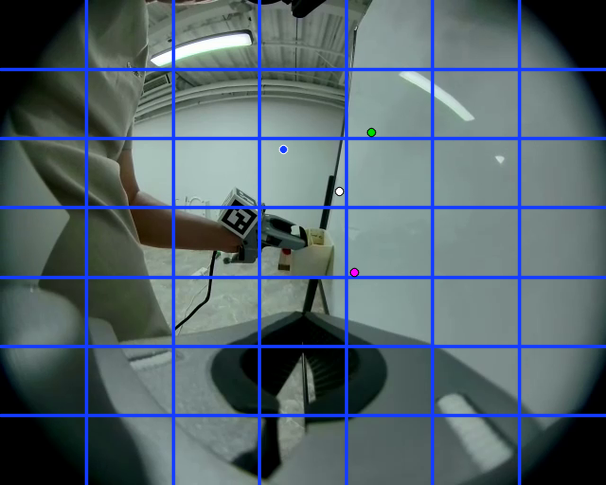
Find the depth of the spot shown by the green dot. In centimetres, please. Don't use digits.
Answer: Nineteen centimetres
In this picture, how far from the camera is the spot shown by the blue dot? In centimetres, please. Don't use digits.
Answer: Two hundred seven centimetres
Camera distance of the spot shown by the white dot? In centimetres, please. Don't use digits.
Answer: Thirty-four centimetres
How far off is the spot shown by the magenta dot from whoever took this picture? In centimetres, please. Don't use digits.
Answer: Twenty-three centimetres
